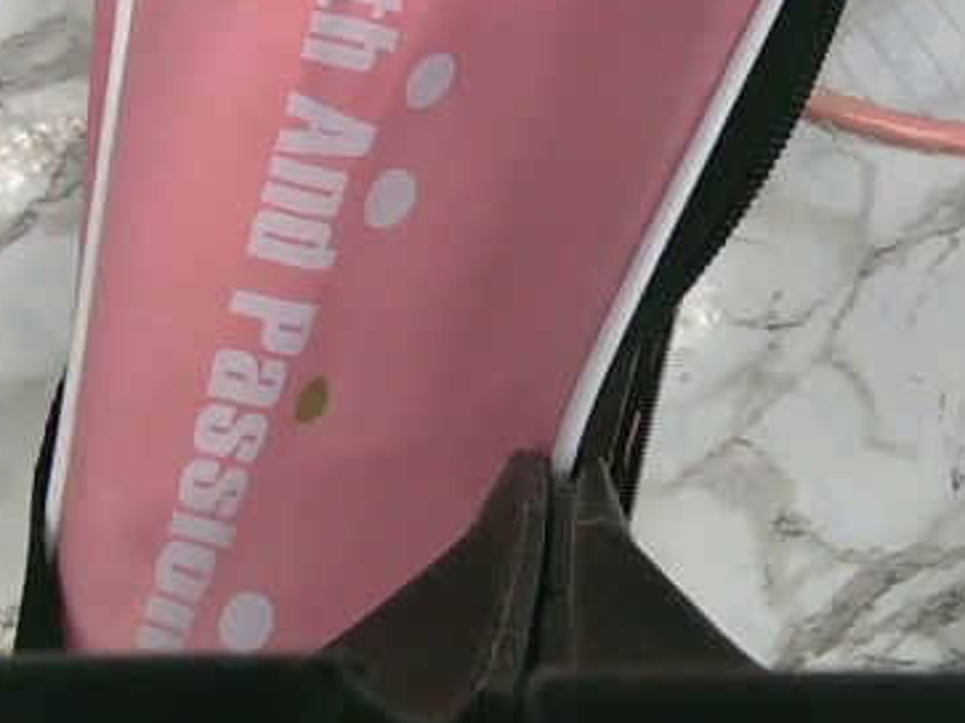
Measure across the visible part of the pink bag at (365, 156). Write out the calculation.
Actual size ~ 10.8 cm
Edges: (90, 129), (752, 194)
Size in pixels = sqrt((752 - 90)**2 + (194 - 129)**2) = 665 px
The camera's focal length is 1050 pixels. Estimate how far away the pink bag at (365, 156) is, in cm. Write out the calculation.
Depth = focal length * actual size / size in pixels = 1050 * 10.8 / 665 = 17.1 cm
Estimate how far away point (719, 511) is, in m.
0.341
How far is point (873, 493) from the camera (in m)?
0.361
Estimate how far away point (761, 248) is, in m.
0.330
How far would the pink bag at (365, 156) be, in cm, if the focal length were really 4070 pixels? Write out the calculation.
Depth = focal length * actual size / size in pixels = 4070 * 10.8 / 665 = 66.1 cm
